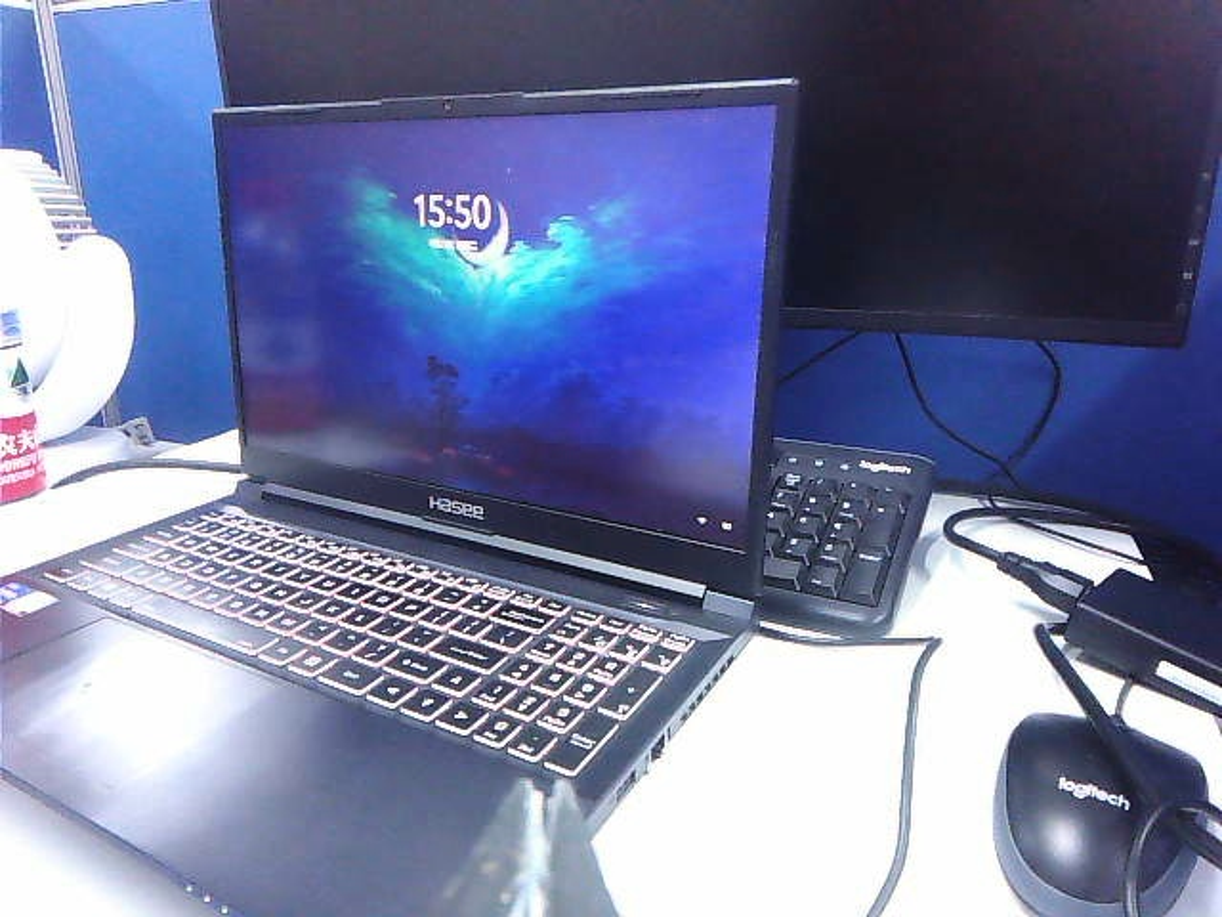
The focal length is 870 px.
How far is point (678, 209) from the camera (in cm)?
39.1
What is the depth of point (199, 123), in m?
0.84
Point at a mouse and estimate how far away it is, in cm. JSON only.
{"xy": [1066, 807], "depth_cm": 27.1}
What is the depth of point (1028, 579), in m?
0.45
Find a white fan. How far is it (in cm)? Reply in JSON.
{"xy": [65, 276], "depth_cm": 69.9}
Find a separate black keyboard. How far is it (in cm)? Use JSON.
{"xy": [846, 514], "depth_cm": 49.2}
